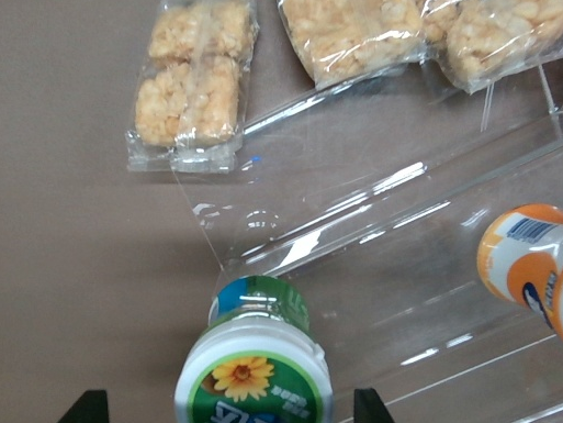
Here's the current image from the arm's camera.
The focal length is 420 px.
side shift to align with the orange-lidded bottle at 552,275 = right by 4.6 inches
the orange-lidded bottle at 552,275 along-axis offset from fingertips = 0.3 inches
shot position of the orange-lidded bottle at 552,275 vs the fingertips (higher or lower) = higher
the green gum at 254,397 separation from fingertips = 0.6 inches
